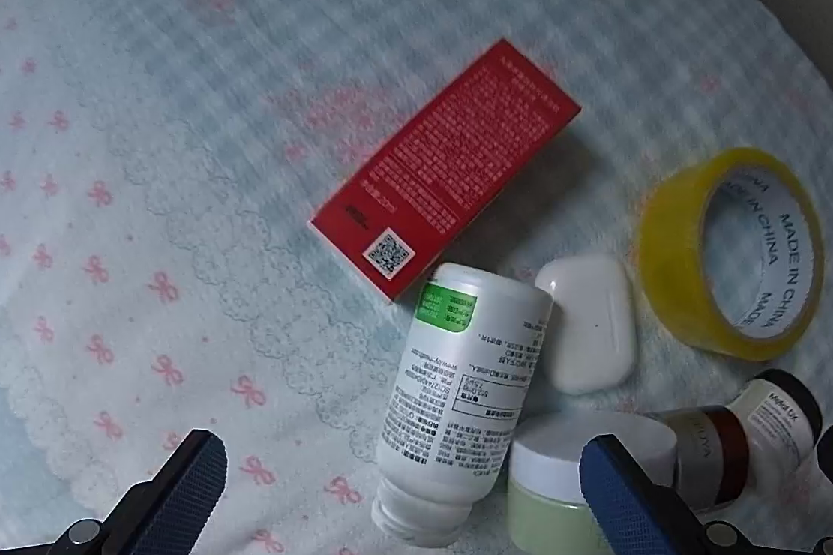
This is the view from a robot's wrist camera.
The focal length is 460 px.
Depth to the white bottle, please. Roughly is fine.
From the viewpoint of this photo, the white bottle is 0.16 meters away.

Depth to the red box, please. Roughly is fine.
From the viewpoint of this photo, the red box is 0.15 meters away.

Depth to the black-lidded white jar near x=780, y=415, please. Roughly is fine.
From the viewpoint of this photo, the black-lidded white jar near x=780, y=415 is 0.16 meters away.

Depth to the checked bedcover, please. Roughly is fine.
From the viewpoint of this photo, the checked bedcover is 0.18 meters away.

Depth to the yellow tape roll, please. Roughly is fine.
From the viewpoint of this photo, the yellow tape roll is 0.16 meters away.

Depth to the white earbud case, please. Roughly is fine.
From the viewpoint of this photo, the white earbud case is 0.18 meters away.

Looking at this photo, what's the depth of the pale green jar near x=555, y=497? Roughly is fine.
From the viewpoint of this photo, the pale green jar near x=555, y=497 is 0.15 meters away.

